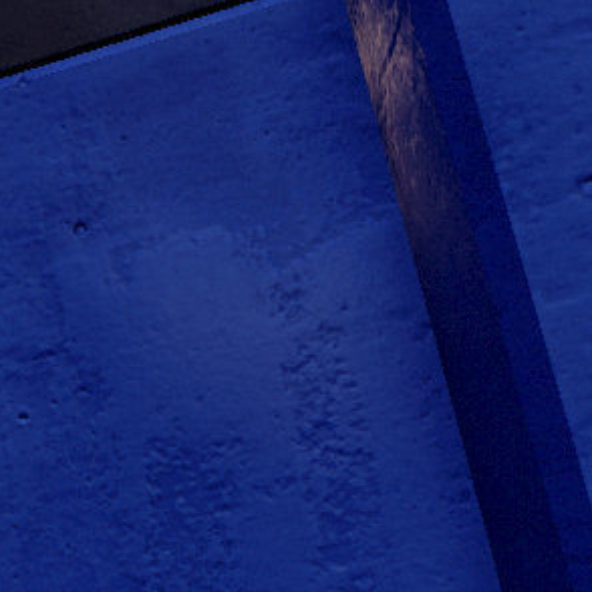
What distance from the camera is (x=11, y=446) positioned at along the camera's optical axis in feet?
5.52

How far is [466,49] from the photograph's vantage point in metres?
1.43

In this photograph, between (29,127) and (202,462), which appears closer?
(202,462)

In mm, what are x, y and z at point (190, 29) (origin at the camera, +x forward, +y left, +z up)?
(1996, 326, 760)

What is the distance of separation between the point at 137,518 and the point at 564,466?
40.7 inches

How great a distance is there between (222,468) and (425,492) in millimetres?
532

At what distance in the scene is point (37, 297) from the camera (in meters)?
1.79

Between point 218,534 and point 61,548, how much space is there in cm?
44

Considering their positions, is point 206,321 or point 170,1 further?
point 170,1

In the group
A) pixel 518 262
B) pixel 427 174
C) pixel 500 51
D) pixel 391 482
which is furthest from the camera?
pixel 391 482

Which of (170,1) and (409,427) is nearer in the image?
(409,427)

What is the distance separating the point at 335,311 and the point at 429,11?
2.33 ft

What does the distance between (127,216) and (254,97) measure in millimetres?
490

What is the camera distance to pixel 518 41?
4.72ft

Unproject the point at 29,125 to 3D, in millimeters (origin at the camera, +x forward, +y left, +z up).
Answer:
(1911, 802, 502)

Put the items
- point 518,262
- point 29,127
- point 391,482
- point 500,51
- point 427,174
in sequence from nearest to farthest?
point 518,262
point 500,51
point 427,174
point 391,482
point 29,127

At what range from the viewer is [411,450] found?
173 cm

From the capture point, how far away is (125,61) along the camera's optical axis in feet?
6.45

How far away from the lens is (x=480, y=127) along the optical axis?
1399mm

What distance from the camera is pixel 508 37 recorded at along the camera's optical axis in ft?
4.72

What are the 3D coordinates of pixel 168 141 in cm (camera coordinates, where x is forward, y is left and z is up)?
(191, 38, 43)

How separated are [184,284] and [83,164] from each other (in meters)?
0.48

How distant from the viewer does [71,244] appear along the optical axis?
6.00 ft
